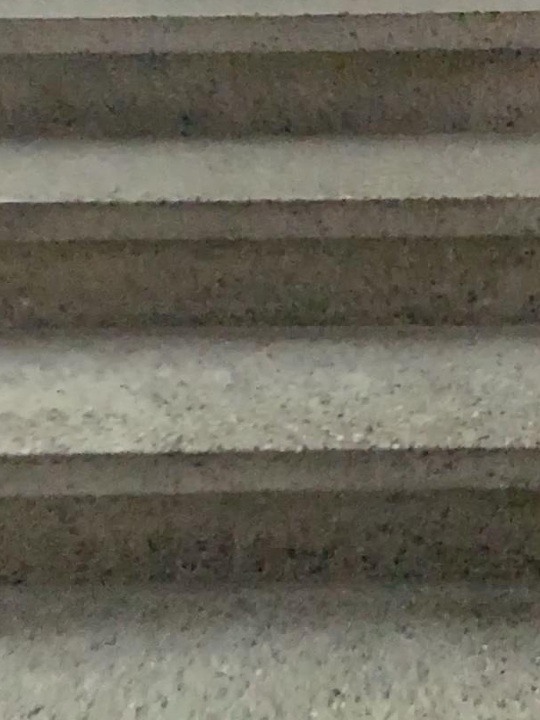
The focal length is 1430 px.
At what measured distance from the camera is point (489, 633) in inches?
52.0

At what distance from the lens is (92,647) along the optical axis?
1.30 metres

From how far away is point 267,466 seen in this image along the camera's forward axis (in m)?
1.34

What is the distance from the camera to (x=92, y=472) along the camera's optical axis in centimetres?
134

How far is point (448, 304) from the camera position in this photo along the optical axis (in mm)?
1620

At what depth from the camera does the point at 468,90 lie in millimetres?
1819

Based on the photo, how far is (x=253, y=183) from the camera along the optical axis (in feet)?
5.26

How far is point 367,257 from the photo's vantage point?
1.59 m

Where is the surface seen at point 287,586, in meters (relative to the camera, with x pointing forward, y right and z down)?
(1.40, 0.02, 0.22)

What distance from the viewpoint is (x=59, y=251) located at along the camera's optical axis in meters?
1.58
